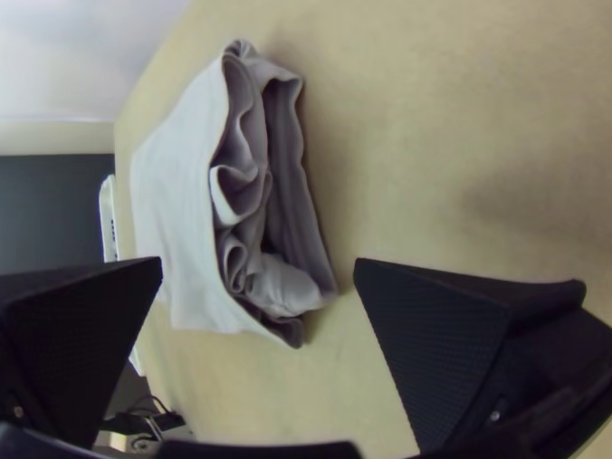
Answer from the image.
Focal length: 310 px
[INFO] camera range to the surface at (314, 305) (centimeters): 18.1
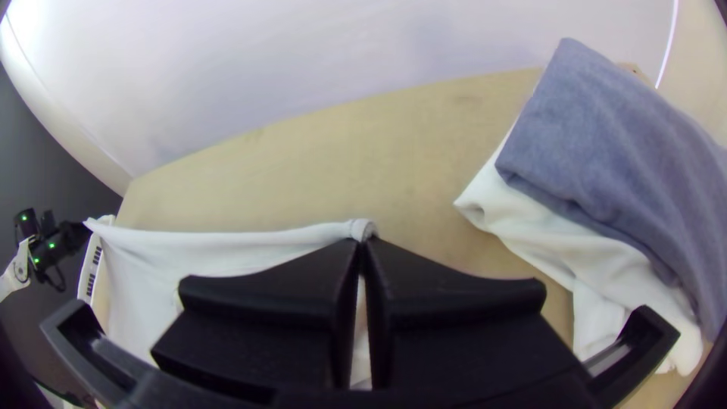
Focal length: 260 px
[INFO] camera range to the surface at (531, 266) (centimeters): 15.6
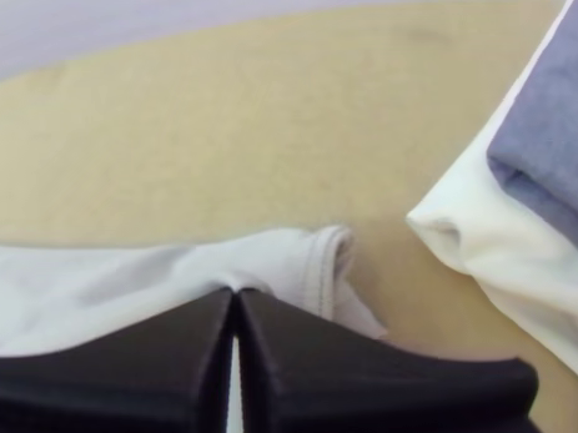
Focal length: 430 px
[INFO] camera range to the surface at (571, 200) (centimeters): 13.6
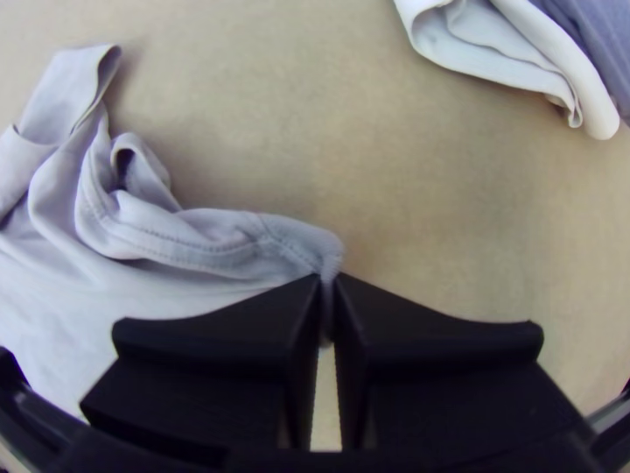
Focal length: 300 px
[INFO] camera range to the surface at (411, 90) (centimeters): 13.7
